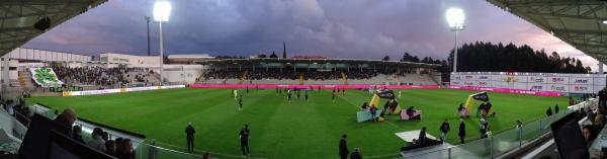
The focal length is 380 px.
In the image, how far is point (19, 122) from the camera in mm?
14469

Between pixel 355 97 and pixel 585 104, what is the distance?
25.3 metres

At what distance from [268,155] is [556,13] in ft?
42.3

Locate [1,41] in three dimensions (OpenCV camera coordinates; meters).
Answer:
(-20.25, -2.58, 25.75)

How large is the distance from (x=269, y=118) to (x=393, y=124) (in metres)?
8.11

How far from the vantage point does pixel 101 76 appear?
76625mm

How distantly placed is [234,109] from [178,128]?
31.4 ft

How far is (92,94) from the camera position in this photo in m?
52.8

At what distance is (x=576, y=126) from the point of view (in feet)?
16.1

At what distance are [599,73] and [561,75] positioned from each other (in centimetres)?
567

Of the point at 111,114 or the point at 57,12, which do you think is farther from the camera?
the point at 111,114

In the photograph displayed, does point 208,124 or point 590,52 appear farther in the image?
point 590,52

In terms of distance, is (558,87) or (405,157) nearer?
(405,157)

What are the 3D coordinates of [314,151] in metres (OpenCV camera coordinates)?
(0.44, 2.99, 16.00)

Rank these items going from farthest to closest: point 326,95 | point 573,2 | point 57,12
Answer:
1. point 326,95
2. point 57,12
3. point 573,2

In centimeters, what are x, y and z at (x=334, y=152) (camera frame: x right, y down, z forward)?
(127, 300, 1584)

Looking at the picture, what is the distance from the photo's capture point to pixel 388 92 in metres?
27.4

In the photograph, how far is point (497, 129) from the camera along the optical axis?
22.5m

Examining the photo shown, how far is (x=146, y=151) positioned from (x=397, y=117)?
63.5 feet

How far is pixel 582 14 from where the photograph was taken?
14.9m

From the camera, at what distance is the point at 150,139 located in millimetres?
18750

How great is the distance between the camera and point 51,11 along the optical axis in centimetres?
1734

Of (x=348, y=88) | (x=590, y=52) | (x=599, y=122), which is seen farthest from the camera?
(x=348, y=88)
